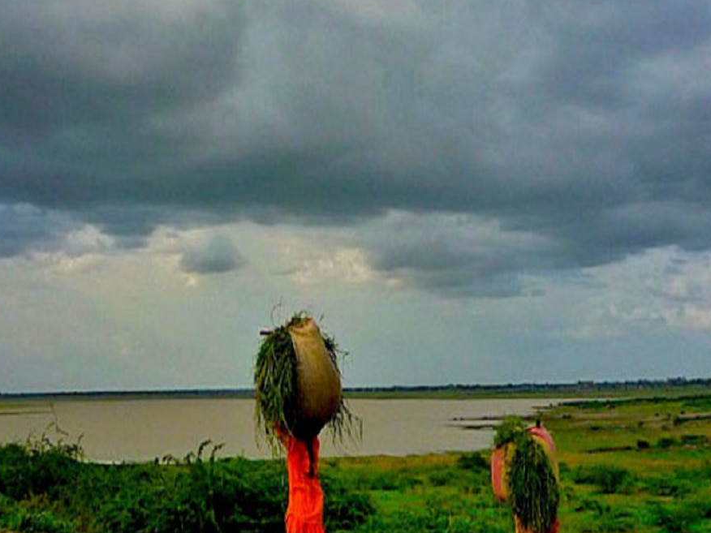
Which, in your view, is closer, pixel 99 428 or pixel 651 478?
pixel 651 478

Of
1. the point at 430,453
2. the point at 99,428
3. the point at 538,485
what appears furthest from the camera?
the point at 99,428

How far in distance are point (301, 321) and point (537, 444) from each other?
2324 mm

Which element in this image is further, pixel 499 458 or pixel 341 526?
pixel 341 526

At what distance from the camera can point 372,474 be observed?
28.8 m

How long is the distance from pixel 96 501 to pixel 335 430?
18.8 ft

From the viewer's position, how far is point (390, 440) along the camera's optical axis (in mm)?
58972

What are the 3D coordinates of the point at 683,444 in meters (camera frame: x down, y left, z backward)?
(8.50, -15.69, -43.13)

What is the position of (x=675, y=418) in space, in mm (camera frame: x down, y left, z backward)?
(11754, -24754, -69859)

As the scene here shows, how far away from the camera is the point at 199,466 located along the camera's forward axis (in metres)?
12.2

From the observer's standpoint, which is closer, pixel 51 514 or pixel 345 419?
pixel 345 419

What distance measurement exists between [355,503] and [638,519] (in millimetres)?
7595

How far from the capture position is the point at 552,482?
25.2 feet

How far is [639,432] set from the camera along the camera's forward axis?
5503 centimetres

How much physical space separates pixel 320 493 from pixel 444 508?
11496mm

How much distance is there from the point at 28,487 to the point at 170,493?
291 centimetres

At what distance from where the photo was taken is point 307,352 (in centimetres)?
786

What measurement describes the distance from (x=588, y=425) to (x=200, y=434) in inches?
1108

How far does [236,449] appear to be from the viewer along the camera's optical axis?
44673 millimetres

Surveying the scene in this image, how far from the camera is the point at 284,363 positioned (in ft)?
25.6

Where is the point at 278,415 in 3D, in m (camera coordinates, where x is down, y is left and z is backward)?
(1.28, 0.65, -7.77)

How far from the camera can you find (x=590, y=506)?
2043cm

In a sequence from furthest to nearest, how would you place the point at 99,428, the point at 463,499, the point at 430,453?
1. the point at 99,428
2. the point at 430,453
3. the point at 463,499
